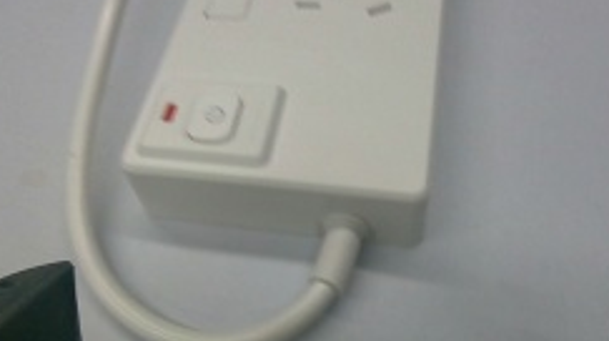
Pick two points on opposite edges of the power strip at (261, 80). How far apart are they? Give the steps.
Real size: about 8.6 cm
Endpoints: (159, 71), (433, 96)
Size in the image = sqrt((433 - 159)^2 + (96 - 71)^2) = 275 px
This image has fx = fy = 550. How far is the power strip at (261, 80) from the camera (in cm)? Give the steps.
Depth = focal length * real size / size in the image = 550 * 8.6 / 275 = 17.2 cm
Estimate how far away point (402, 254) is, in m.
0.161
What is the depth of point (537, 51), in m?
0.201
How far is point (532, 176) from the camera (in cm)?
17.2
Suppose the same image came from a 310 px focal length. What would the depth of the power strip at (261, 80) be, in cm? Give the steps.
Depth = focal length * real size / size in the image = 310 * 8.6 / 275 = 9.7 cm
